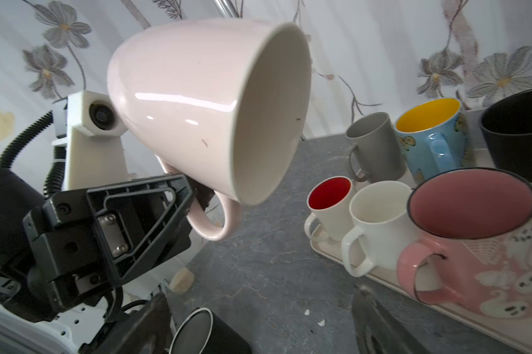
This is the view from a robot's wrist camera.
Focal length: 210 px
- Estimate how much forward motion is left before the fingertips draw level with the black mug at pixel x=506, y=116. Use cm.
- About 21 centimeters.
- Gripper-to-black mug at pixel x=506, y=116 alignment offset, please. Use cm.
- Right 32 centimeters, up 4 centimeters.
